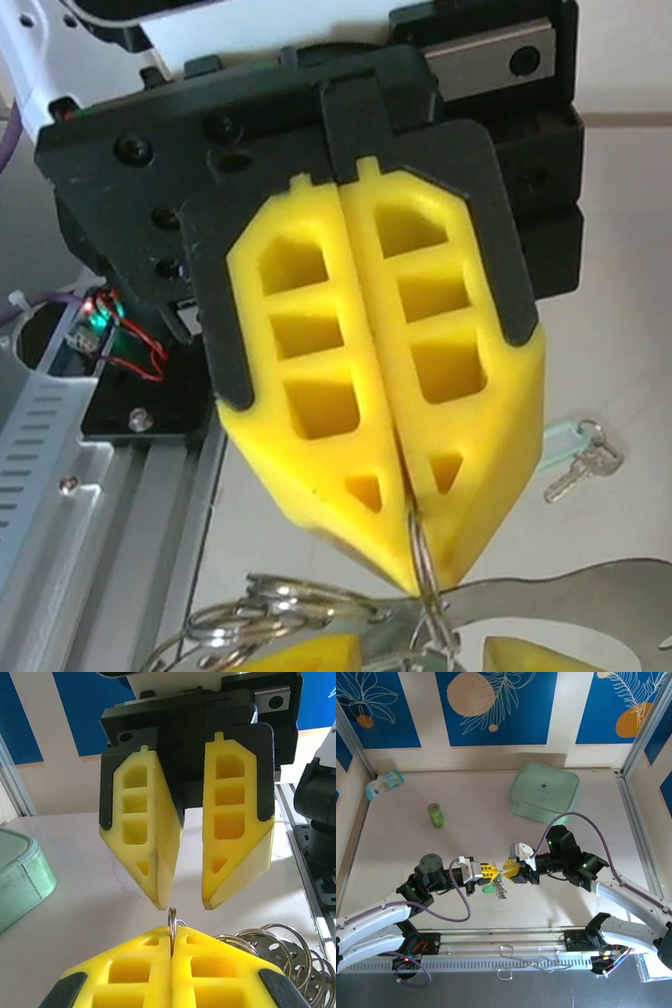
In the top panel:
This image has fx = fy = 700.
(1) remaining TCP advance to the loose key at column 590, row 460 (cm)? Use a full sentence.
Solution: Measured along the approach axis, the fingertips are short of the loose key at column 590, row 460 by 26.0 cm.
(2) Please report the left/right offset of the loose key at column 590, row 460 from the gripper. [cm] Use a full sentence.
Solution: To be in line with the loose key at column 590, row 460, the fingertips should slide 9.1 cm right.
